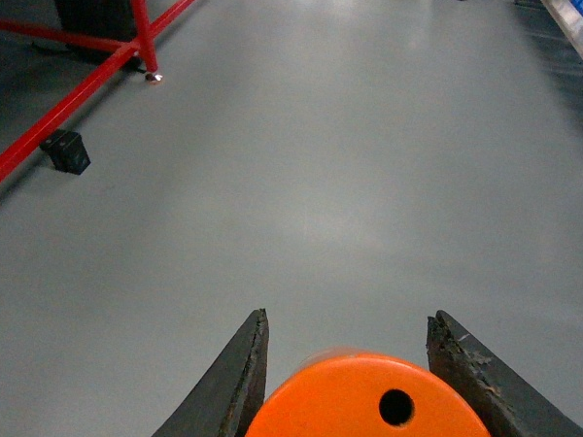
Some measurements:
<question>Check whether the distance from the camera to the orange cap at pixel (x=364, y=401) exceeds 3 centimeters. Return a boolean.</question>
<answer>True</answer>
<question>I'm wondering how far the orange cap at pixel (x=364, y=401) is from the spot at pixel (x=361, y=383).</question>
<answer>0.3 centimeters.</answer>
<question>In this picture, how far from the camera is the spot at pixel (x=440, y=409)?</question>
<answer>6.6 centimeters.</answer>
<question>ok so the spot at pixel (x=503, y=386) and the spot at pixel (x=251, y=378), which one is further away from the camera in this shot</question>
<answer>The spot at pixel (x=251, y=378).</answer>
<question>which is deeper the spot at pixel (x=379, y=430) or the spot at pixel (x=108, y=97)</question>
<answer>The spot at pixel (x=108, y=97).</answer>
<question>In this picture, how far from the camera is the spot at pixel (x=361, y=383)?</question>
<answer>6.7 centimeters.</answer>
